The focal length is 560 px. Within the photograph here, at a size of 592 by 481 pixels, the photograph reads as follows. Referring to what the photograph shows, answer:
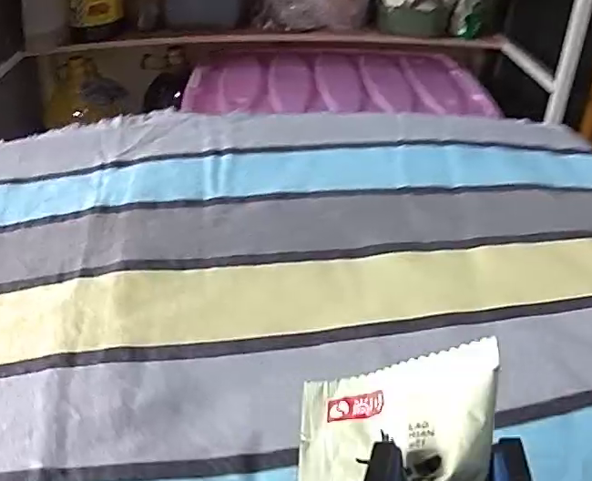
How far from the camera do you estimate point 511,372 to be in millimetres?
201

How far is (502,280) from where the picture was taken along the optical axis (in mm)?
247

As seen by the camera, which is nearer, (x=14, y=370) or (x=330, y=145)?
(x=14, y=370)

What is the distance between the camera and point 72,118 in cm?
112.5

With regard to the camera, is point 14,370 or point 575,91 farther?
point 575,91

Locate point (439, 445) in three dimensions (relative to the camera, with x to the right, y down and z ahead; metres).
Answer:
(0.030, 0.044, 0.111)

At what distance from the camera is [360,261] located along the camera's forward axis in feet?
0.844

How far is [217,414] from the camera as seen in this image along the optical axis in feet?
0.619

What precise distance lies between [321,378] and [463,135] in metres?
0.230

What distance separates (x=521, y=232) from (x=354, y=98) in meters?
0.695

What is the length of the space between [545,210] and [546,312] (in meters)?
0.091

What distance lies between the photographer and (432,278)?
248 millimetres

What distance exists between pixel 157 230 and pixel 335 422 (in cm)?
16.8

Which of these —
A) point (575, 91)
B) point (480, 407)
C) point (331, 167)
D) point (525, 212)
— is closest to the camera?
point (480, 407)

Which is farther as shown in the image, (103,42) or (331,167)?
(103,42)

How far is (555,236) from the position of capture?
27.7cm

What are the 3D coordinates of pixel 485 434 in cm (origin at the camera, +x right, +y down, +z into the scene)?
(3.9, 4.0, 10.6)

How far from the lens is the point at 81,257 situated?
0.260 meters

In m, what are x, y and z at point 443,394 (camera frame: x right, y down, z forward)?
(0.032, 0.034, 0.116)

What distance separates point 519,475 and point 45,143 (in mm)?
357

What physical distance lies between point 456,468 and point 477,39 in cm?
112.2

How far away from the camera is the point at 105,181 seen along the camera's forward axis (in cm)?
31.5

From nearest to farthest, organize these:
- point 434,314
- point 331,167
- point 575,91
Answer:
point 434,314 → point 331,167 → point 575,91
